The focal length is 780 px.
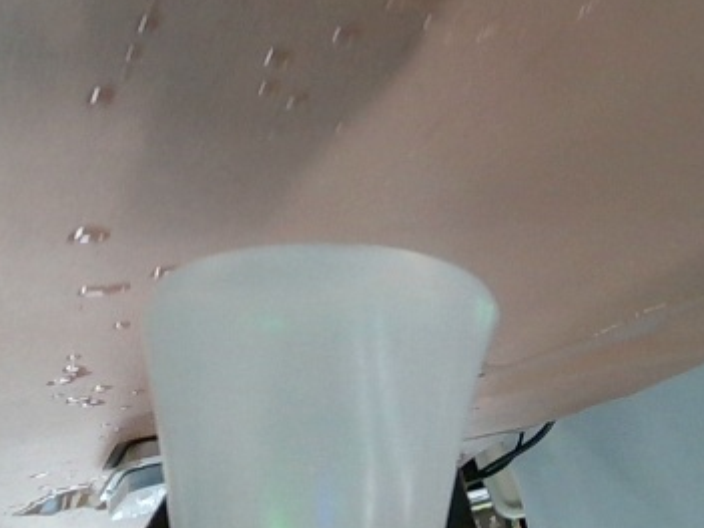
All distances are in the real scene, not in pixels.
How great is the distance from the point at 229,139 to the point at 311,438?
0.418 ft

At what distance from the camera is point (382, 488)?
0.425 feet

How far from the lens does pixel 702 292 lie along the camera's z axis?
0.582m

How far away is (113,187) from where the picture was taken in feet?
0.798

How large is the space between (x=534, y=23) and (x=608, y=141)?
0.322 ft

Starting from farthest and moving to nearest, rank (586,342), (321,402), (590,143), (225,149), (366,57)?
1. (586,342)
2. (590,143)
3. (225,149)
4. (366,57)
5. (321,402)

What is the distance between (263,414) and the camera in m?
0.128

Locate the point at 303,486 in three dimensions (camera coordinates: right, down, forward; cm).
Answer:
(-0.8, 3.6, 12.7)

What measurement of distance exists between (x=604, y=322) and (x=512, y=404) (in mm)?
288

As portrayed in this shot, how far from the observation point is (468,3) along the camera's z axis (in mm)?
195

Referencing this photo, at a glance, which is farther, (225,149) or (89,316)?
(89,316)

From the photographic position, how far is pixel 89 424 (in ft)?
1.711

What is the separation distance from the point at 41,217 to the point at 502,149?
0.159 m

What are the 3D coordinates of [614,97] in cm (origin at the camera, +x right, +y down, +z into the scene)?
(9.0, -5.7, 26.1)

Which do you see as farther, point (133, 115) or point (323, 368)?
point (133, 115)

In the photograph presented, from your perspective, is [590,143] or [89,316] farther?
[89,316]

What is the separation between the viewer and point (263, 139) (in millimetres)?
237

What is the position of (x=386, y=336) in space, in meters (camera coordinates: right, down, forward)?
(0.006, 0.012, 0.131)

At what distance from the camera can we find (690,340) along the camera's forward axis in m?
0.766

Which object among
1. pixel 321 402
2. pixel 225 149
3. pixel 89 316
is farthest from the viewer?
pixel 89 316

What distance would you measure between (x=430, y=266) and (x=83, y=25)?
98mm

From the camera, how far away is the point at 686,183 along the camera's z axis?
35.7 centimetres

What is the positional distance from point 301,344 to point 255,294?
0.44 inches
